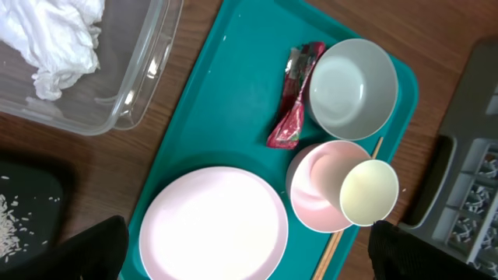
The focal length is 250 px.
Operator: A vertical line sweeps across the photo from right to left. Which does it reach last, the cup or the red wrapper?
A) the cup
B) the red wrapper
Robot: B
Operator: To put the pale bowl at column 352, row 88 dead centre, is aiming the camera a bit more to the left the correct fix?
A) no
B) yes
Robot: A
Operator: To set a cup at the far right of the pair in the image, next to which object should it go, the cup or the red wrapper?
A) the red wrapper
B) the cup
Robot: B
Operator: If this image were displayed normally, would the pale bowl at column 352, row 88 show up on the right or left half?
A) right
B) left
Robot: A
